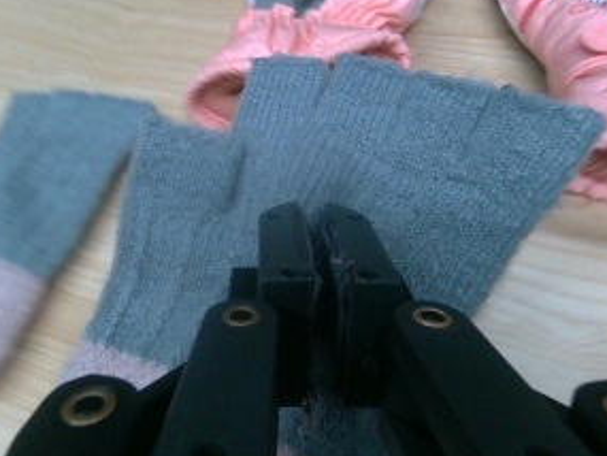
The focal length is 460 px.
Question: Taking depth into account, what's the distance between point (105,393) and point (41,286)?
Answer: ~6.1 inches

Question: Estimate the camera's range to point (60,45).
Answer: I'd estimate 10.9 inches.

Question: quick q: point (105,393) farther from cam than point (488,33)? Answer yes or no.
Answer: no

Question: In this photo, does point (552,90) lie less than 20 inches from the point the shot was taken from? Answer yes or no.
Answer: yes

